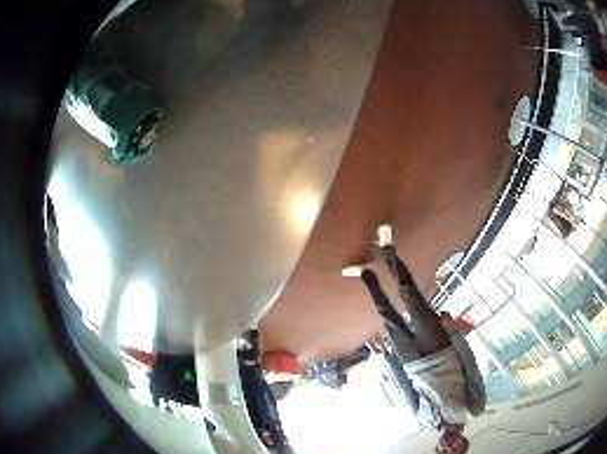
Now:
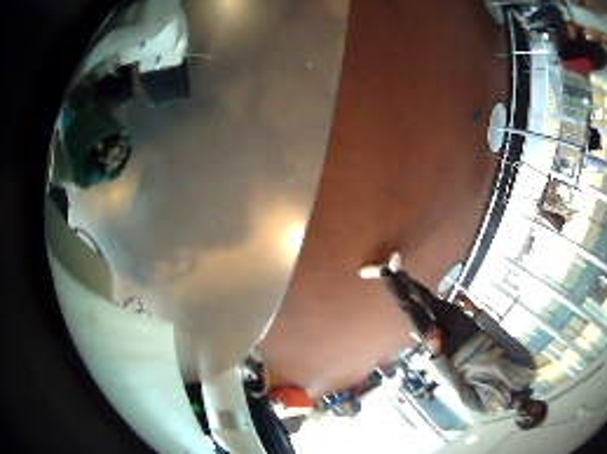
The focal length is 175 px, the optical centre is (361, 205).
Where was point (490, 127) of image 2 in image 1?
[514, 119]
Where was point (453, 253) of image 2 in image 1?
[457, 240]
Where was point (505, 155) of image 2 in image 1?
[523, 150]
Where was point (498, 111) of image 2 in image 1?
[523, 103]
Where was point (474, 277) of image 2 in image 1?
[473, 267]
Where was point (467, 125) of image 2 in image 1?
[491, 111]
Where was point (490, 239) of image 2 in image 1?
[496, 232]
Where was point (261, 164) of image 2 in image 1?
[278, 105]
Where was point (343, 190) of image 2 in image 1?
[356, 162]
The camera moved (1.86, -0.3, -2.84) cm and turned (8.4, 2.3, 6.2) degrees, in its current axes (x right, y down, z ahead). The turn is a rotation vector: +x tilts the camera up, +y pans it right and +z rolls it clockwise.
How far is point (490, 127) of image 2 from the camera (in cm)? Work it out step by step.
Match in image 1: (514, 119)
Lens distortion: too large to triangulate
Depth by eye ≈ 152.3 cm
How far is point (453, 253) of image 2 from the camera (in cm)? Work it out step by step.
Match in image 1: (457, 240)
Lens distortion: too large to triangulate
Depth by eye ≈ 220.0 cm
